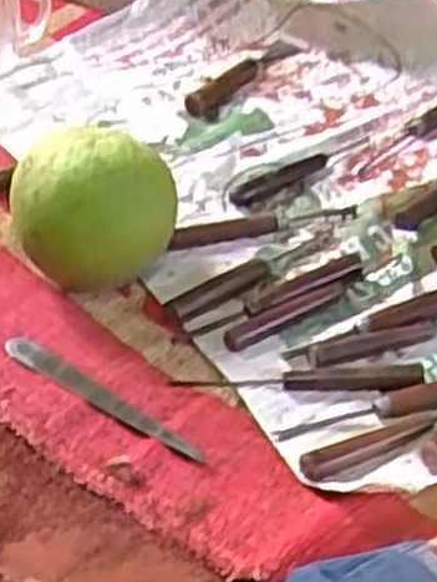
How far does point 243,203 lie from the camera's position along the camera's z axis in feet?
2.982

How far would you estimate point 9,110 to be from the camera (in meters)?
1.001

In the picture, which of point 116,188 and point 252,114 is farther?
point 252,114

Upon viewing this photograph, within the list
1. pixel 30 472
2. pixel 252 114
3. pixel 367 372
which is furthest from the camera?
pixel 252 114

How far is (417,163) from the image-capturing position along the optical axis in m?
0.947

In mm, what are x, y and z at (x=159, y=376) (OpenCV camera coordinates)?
(-46, 68, 763)

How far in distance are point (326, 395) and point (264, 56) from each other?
0.458m

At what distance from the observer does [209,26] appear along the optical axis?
1.104 meters

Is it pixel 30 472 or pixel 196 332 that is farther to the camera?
pixel 196 332

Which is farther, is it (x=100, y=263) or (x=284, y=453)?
(x=100, y=263)

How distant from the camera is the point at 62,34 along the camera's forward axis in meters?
1.077

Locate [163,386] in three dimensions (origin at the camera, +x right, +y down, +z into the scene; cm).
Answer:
(-4.3, 7.5, 75.4)

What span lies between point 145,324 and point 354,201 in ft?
0.802

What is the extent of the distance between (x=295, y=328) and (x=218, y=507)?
0.183 metres

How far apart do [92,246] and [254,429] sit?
0.638 feet

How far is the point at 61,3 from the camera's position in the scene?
114.4 centimetres

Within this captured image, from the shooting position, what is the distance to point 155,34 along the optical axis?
1.089 m

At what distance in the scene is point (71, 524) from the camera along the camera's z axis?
0.662m

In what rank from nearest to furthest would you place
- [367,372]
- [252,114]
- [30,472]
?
[30,472]
[367,372]
[252,114]

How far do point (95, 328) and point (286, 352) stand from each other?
0.159 m

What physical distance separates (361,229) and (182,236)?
15.8cm

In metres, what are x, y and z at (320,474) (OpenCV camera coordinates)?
(0.073, 0.131, 0.690)

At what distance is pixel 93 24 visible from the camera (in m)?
1.071
